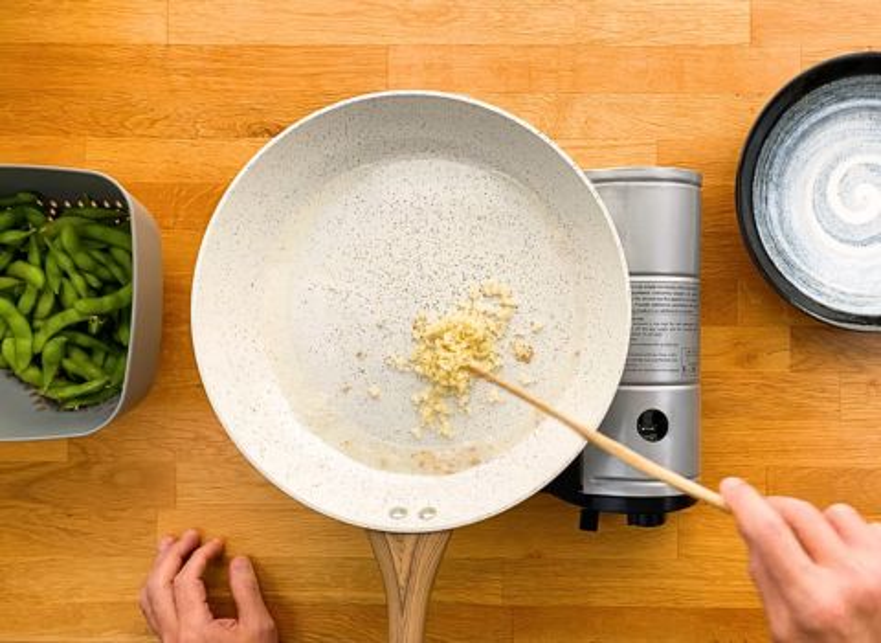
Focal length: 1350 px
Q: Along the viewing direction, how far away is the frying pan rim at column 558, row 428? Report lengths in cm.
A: About 88.6 cm.
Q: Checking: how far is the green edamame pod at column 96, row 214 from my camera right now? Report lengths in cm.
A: About 93.3 cm.
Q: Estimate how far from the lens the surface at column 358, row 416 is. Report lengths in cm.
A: About 90.7 cm.
